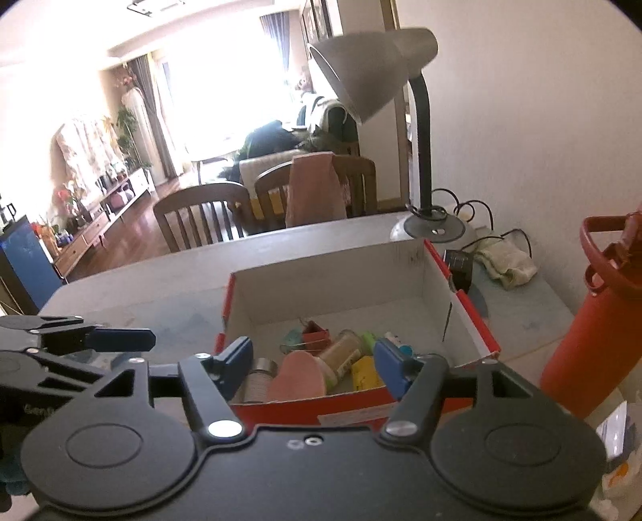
Can you tell me which is farther away, the spot at (209, 96) or the spot at (558, 302)?
spot at (209, 96)
Need to know how much deeper the spot at (175, 65) is than the spot at (521, 65). Measure in cm. Number only.
312.2
Estimate depth: the spot at (132, 139). Measure in cm. Number only.
357.8
The spot at (498, 213) is how far from the camera? Measure in cm. Number only.
60.7
How much distance separates the camera from the spot at (181, 271)? Measure in cm. Number only.
63.4
In the actual world, the spot at (175, 65) is how far from the spot at (209, 96)? Measure in cm. Number only.
83.2
Please determine how far apart the spot at (558, 302) and the spot at (498, 213) are. Measure in cm. Number only.
30.4
